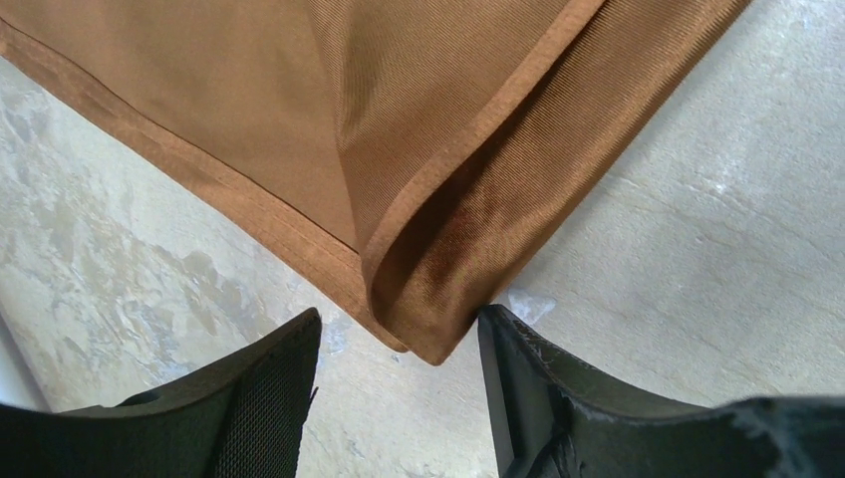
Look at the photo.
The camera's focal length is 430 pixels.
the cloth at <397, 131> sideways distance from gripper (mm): 2 to the left
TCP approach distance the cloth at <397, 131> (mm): 33
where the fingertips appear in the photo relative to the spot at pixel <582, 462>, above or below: above
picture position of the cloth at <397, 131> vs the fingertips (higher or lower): higher
